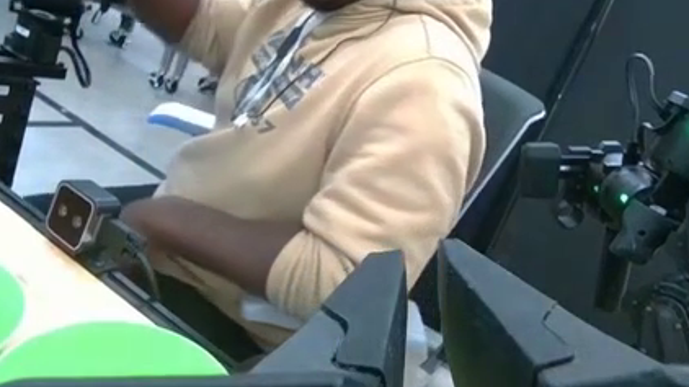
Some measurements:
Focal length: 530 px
To move the small round bowl at (95, 348) toward the middle of the image, do I slide it left or right?
(A) left (B) right
(B)
If the robot kept only the right half of the image, would the small round bowl at (95, 348) still be visible?
(A) no (B) yes
(A)
